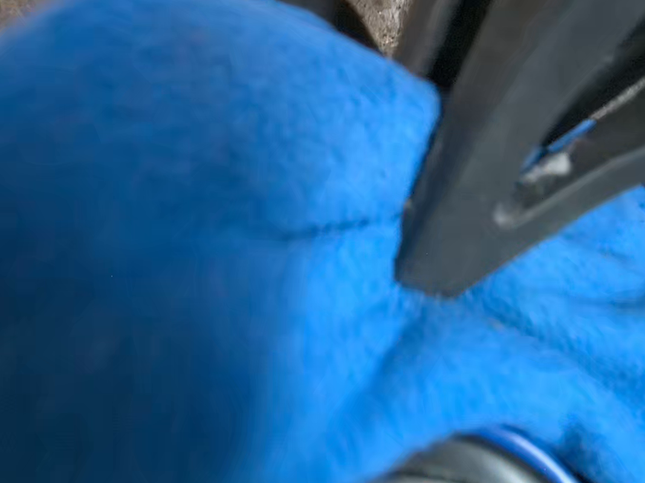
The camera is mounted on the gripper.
- Depth to point (554, 248), please.
Options: 1.7 in | 5.1 in | 2.9 in
- 2.9 in
- Point (528, 314) and point (527, 481): distance?
Options: 0.5 in | 0.1 in | 0.3 in | 1.0 in
- 1.0 in
- Calculate the distance from point (563, 480) to point (552, 309).
Options: 0.5 in | 1.0 in | 1.9 in
- 1.0 in
- Give me the depth of point (528, 314).
Options: 10.0 in | 2.7 in | 5.2 in
- 2.7 in
- Guess how far point (563, 480) is from the lens.
Options: 2.4 in | 3.6 in | 1.6 in | 1.1 in
- 2.4 in
- Checking: how far is point (572, 456) from my camera right now?
Options: 4.0 in | 1.1 in | 2.6 in | 1.7 in
- 2.6 in
- What distance separates point (527, 481) from the camera?
Options: 2.5 in | 5.3 in
- 2.5 in
- Does the gap between the lens and point (638, 206) exceed 5 in?
Options: Yes | No
- No
